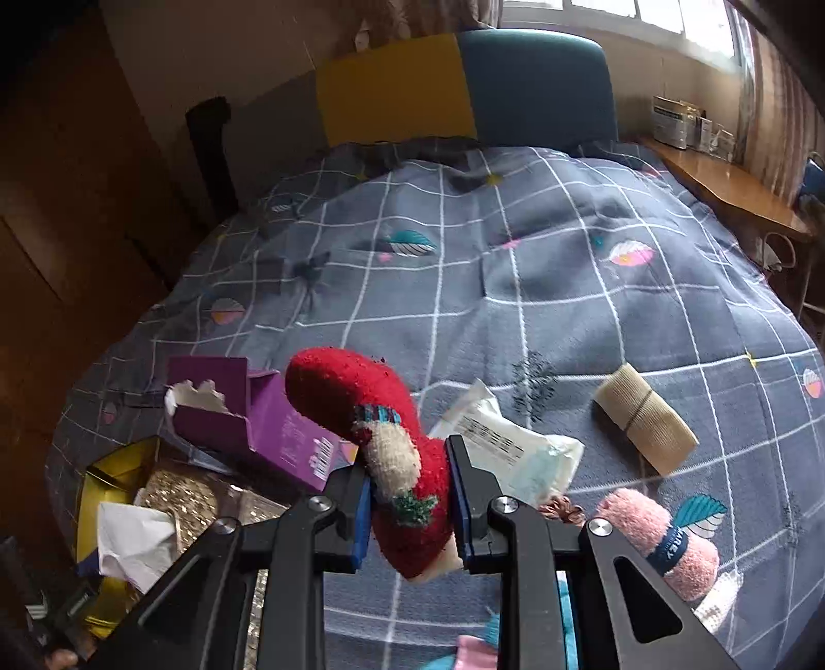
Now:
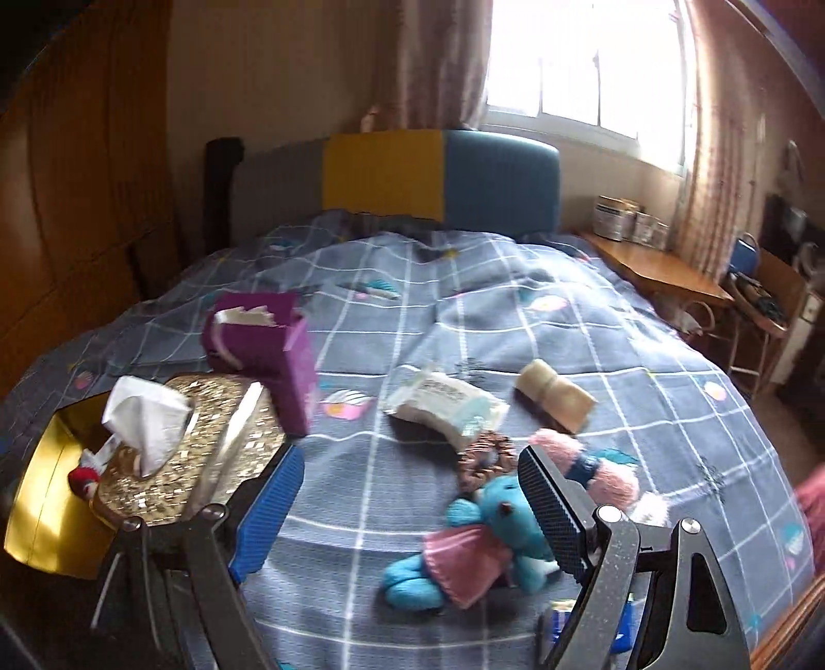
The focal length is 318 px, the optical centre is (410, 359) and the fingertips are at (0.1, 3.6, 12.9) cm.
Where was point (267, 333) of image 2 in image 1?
[224, 420]
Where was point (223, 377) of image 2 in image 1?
[197, 479]
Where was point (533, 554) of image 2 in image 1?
out of view
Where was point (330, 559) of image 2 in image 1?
[360, 651]
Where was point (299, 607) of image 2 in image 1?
out of view
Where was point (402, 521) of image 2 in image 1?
[439, 611]
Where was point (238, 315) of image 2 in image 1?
[189, 393]
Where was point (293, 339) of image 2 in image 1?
[261, 427]
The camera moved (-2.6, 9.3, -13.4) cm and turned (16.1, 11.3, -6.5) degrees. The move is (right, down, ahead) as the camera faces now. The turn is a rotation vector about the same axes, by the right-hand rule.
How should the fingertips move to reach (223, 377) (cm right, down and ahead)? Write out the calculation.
In image 1: (197, 479)
Lens distortion: too large to triangulate
Estimated depth ≈ 24.8 cm
Right of the camera ≈ -16.8 cm
Down from the camera ≈ 1.6 cm
From the fingertips = (right, down, depth) - fingertips = (-16.8, 1.6, 24.8) - (0.1, 3.6, 12.9) = (-16.9, -2.0, 11.9) cm
If I closed now, would that point be between the fingertips? no
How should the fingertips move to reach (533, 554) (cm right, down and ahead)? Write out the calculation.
In image 1: out of view, so can't triangulate
Estimated depth ≈ 18.2 cm
Right of the camera ≈ 8.8 cm
Down from the camera ≈ 13.9 cm
From the fingertips = (right, down, depth) - fingertips = (8.8, 13.9, 18.2) - (0.1, 3.6, 12.9) = (8.7, 10.3, 5.3) cm
If I closed now, would that point be between the fingertips? no
